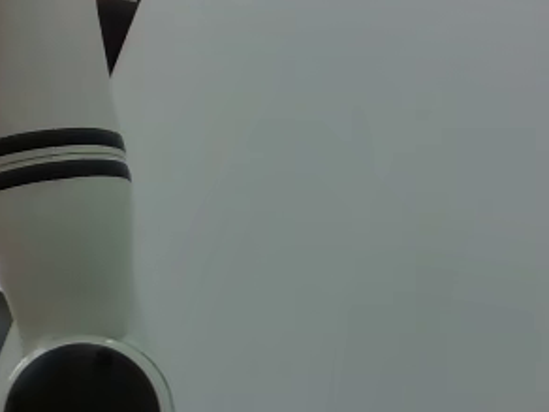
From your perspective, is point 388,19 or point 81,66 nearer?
point 81,66

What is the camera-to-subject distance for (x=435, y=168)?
0.837 meters

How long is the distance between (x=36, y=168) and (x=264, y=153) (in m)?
0.405

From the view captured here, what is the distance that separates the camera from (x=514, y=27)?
0.865 metres

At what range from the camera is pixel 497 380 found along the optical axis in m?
0.792

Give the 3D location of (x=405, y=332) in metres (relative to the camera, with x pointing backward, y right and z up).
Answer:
(-0.803, 0.093, -0.090)

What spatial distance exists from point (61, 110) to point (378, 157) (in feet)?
1.376

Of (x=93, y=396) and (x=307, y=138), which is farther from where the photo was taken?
(x=307, y=138)

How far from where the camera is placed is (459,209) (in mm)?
828

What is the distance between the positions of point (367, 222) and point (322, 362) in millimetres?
108

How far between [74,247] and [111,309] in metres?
0.030

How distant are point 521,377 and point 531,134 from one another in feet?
0.592

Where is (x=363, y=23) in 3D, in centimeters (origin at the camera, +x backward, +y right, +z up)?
(-86.9, 6.7, 13.6)

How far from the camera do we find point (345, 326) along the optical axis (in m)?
0.805

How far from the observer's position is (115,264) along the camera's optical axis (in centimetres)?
46.0

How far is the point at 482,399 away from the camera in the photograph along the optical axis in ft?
2.588

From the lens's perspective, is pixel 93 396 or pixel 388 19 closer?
pixel 93 396

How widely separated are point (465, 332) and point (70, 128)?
16.81 inches

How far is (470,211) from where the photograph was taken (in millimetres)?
827

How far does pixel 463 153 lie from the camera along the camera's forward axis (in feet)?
2.755

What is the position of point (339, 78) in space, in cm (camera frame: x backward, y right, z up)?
(-85.7, 4.8, 9.5)
